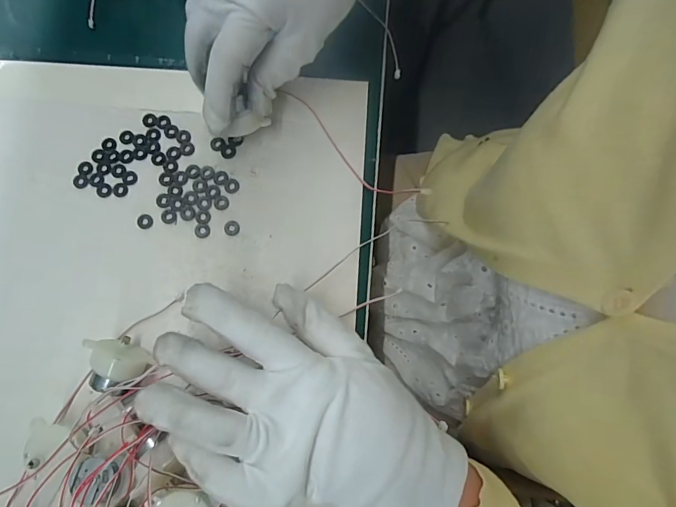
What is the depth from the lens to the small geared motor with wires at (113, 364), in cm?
24.6
